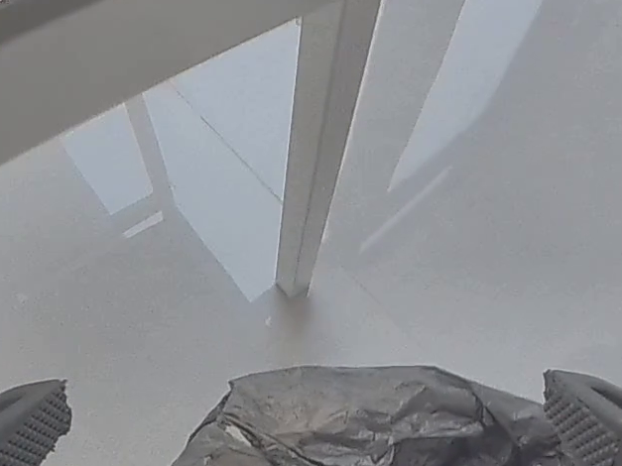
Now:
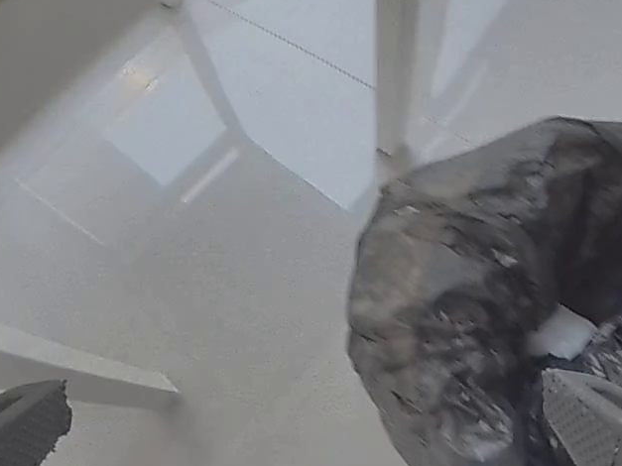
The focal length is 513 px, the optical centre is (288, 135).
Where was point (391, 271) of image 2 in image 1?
out of view
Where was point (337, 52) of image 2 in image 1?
[266, 161]
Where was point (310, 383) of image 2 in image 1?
out of view
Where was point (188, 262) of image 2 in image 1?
[45, 348]
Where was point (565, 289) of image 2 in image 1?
out of view
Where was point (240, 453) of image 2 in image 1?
out of view
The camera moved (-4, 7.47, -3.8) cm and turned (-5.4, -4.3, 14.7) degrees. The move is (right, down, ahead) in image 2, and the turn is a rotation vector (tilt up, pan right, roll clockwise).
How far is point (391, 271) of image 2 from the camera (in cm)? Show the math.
In image 1: out of view, so can't triangulate
Depth ≈ 23.4 cm
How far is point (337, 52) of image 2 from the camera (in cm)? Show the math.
In image 1: (266, 161)
Lens distortion: small
With the camera's turn undone = (266, 161) rotated by (5.4, 4.3, -14.7) degrees = (305, 113)
Shift in y = 113 - 52 = 61 px
Pixels from centre = 113 - 135 = -22 px
Depth = (focal length * move down - pixels from centre * move ahead) / shift = (513 * 7.47 - (-22) * (-3.8)) / 61 = (3832.11 - 83.6) / 61 = 3748.51 / 61 = 61.5 cm
